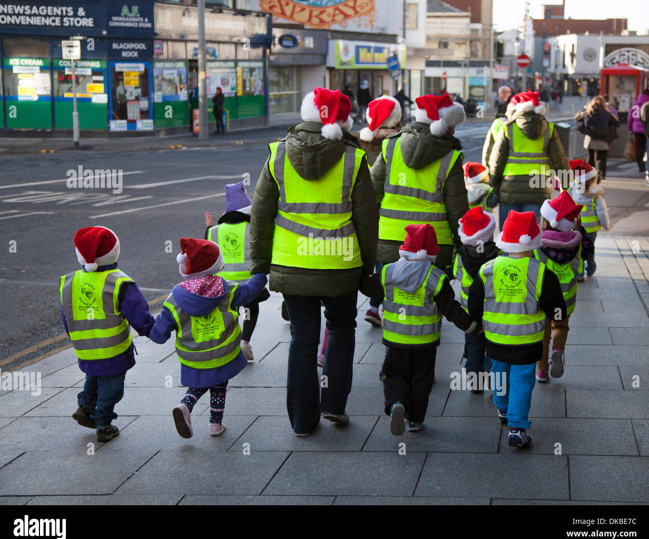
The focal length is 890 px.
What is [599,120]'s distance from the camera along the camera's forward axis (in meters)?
16.9

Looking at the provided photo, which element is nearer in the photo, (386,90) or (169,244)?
(169,244)

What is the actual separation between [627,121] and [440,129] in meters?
14.8

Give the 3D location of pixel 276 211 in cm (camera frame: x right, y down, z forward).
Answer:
(-27, -32, 502)

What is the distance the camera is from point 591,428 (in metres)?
5.13

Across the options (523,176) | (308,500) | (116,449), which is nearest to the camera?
(308,500)

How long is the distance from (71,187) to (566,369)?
13.0 metres

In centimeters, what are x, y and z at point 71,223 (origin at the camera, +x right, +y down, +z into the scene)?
(-368, -67, 1299)

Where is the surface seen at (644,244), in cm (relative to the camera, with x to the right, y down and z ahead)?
(407, -32, 1133)

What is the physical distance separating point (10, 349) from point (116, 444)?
2.52 m

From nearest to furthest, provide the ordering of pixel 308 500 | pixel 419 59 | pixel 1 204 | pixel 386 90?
pixel 308 500, pixel 1 204, pixel 386 90, pixel 419 59

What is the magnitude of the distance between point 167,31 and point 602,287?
87.6ft

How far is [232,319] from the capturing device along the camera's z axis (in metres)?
5.14

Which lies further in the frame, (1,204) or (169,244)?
(1,204)

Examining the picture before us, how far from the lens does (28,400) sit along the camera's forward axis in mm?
5851

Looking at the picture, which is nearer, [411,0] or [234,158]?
[234,158]

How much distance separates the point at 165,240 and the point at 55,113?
67.1 feet

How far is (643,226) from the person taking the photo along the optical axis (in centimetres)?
1262

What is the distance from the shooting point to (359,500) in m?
4.21

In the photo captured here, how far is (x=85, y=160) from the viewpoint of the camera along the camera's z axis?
23868 millimetres

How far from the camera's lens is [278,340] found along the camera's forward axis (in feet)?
23.8

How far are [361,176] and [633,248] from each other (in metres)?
7.11
